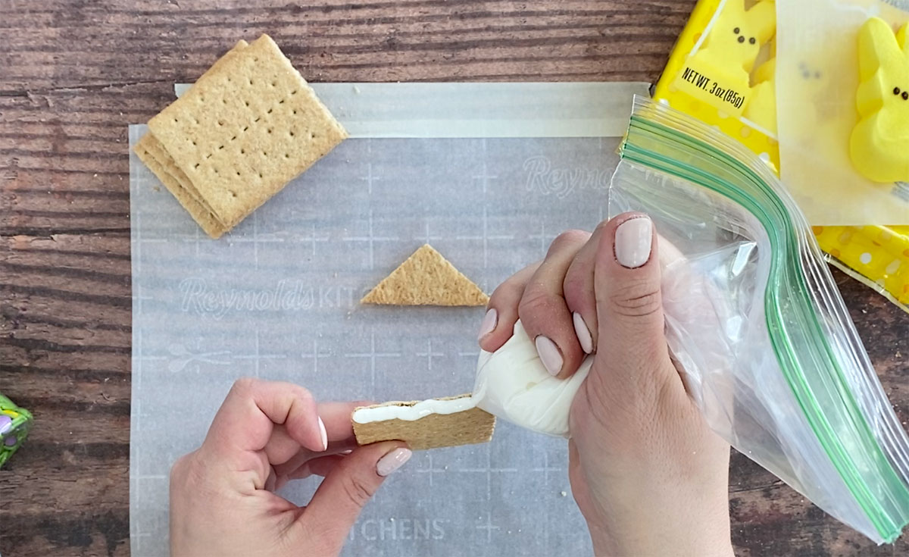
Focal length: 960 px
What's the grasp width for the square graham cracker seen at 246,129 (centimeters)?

about 6.4 cm

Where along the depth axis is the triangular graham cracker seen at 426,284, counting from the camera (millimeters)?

about 415 mm

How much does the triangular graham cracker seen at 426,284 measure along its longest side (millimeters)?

about 52 mm

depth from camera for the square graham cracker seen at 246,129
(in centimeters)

about 40.8 cm

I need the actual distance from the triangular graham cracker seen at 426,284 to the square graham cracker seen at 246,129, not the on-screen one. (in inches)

about 4.0 in

